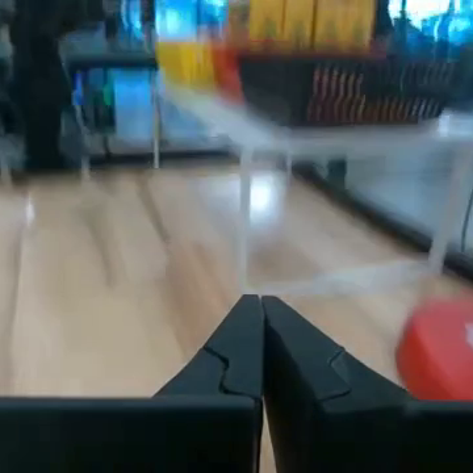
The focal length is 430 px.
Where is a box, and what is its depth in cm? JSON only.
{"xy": [294, 33], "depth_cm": 37.9}
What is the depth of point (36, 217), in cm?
48.7
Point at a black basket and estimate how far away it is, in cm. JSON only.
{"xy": [305, 91], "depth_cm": 27.3}
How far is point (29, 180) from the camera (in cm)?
60.0
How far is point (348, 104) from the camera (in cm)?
29.0
